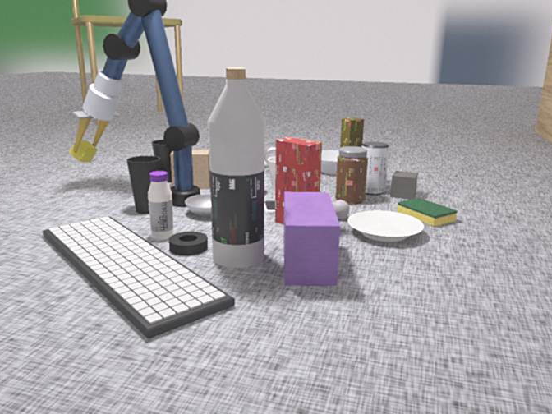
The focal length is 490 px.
What depth would a depth sensor at the camera report for the cube located at (403, 185)?
A) 5376 mm
B) 1930 mm
C) 3221 mm
D) 1156 mm
-> D)
Roughly how much farther back than pixel (191, 374) is the keyboard located at (137, 276)?
A) 411 mm
B) 279 mm
C) 189 mm
-> C)
I'd like to know the distance between the cube located at (403, 185) and the keyboard located at (137, 276).
A) 688 mm
B) 426 mm
-> A)
